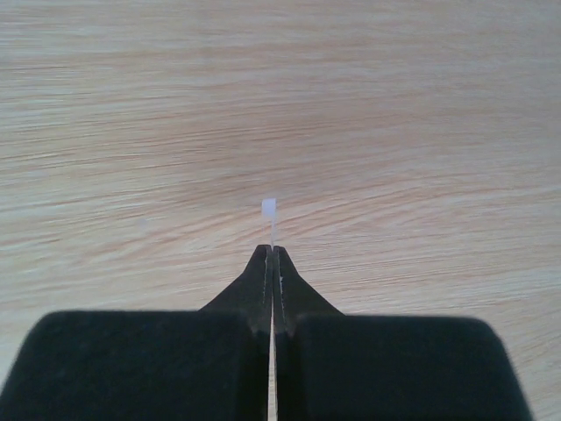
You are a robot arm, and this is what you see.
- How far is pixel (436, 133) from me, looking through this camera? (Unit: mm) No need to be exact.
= 207
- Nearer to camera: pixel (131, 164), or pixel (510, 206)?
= pixel (131, 164)
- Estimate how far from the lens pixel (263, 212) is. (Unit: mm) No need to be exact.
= 186
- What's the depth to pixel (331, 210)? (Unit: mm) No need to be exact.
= 195
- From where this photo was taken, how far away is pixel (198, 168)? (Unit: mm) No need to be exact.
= 175
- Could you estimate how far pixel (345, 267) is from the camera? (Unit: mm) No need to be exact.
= 202
